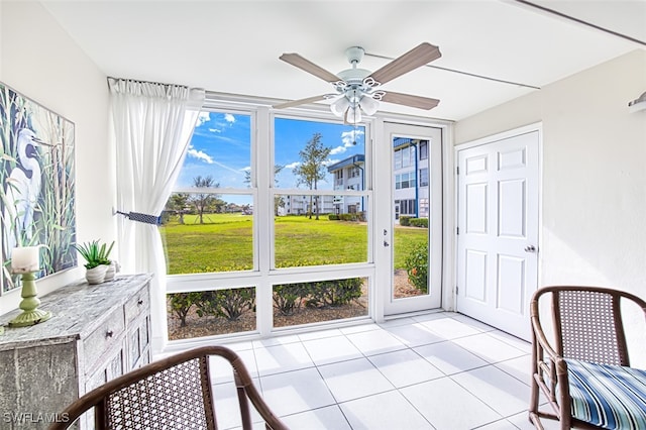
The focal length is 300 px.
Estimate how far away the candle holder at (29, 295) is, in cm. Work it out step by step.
Opposite edges: (30, 246), (30, 325)
Physical size ≈ 32.5 cm
Size in pixels = 325 - 246 = 79 px
Depth = focal length · physical size / size in pixels = 300 · 32.5 / 79 = 123.4 cm
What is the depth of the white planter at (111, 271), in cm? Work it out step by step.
Opposite edges: (115, 260), (108, 281)
Physical size ≈ 14.3 cm
Size in pixels = √((115 - 108)² + (281 - 260)²) = 22 px
Depth = focal length · physical size / size in pixels = 300 · 14.3 / 22 = 195.0 cm
